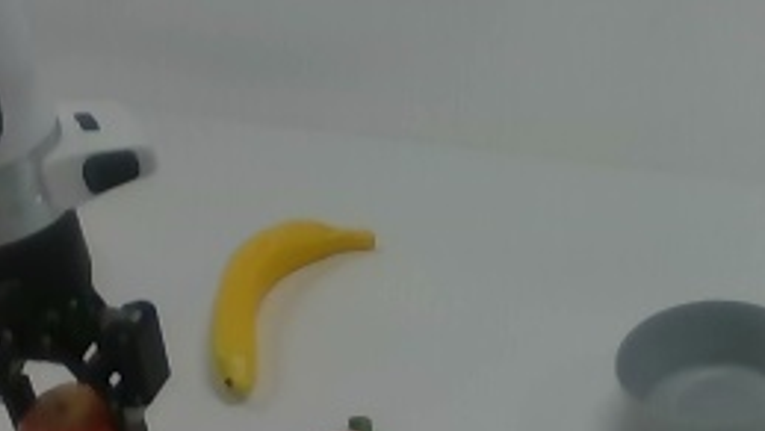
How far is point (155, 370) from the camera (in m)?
1.049
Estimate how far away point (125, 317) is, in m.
1.015
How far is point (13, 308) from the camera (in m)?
0.993
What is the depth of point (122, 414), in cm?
105.8
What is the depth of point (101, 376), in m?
1.039
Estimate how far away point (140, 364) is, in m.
1.021
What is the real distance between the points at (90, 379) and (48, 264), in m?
0.084
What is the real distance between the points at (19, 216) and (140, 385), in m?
0.132
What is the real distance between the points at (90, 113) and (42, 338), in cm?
13.2
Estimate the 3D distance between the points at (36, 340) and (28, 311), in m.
0.037
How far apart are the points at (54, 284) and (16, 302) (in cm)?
2.3
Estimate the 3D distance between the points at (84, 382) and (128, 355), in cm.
3.9
